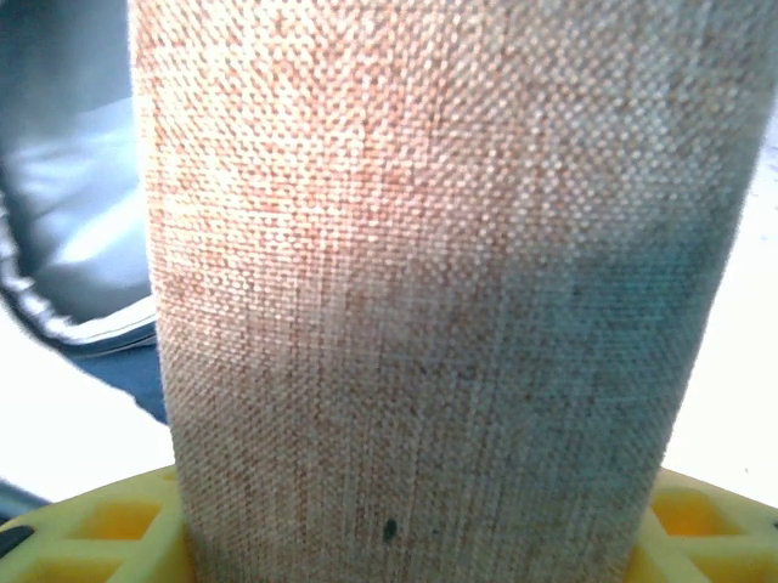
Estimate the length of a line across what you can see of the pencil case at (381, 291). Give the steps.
Actual size: about 6.4 cm
Endpoints: (156, 291), (715, 291)
Apparent size = 715 - 156 = 559 px
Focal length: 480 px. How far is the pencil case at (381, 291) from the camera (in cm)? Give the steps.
Depth = focal length * actual size / apparent size = 480 * 6.4 / 559 = 5.5 cm
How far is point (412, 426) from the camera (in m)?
0.054
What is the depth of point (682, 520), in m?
0.071
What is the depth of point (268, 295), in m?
0.052
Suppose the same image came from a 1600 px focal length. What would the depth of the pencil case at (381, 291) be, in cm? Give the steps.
Depth = focal length * actual size / apparent size = 1600 * 6.4 / 559 = 18.3 cm
